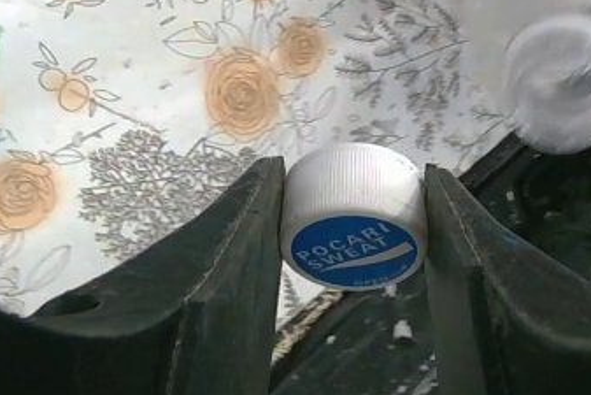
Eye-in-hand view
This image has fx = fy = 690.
Prompt: Where along the depth axis is the white bottle cap at (x=353, y=206), counting from the camera?
Response: 0.125 meters

Prompt: Quick check: width of the white bottle cap at (x=353, y=206)?
Response: 0.027 meters

